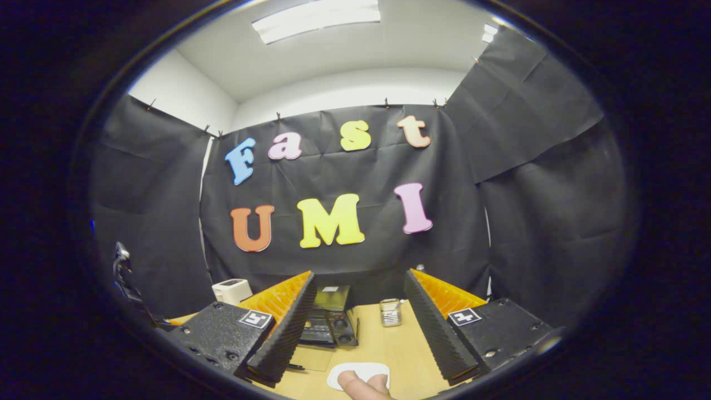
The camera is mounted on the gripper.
Q: I'd like to know the distance between the spot at pixel 414,139 and the spot at pixel 306,71. Answer in mm.
A: 1901
Q: What's the range from the camera to the spot at pixel 306,71? Answer in mm.
A: 1719
Q: Quick one: depth of the spot at pixel 210,151? Answer in mm.
A: 1007
Q: camera to the spot at pixel 414,139 distance pls
Answer in mm.
A: 1101
Q: Along the viewing direction, how far away is the spot at pixel 342,163? Answer in mm.
A: 1061
Q: camera to the spot at pixel 417,88 distance pls
Answer in mm.
A: 1574
Q: Of the spot at pixel 336,276 and the spot at pixel 465,140, which has the smaller depth?
A: spot at pixel 336,276
Q: Report the point-to-point distance between the spot at pixel 336,276 and the spot at pixel 417,88. Answer in mm.
A: 2172
